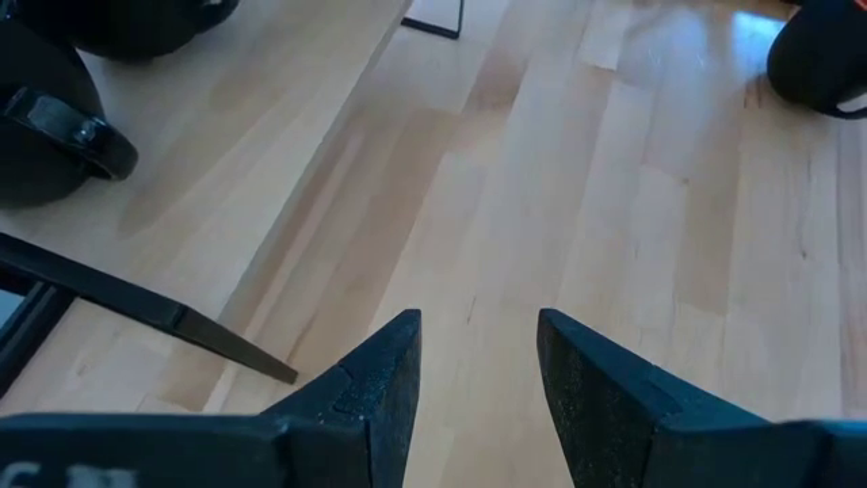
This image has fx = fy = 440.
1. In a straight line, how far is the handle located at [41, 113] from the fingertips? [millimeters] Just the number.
207
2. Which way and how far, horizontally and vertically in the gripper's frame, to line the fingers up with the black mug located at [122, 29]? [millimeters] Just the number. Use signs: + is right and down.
-184, -87
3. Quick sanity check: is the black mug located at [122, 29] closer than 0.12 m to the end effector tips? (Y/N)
N
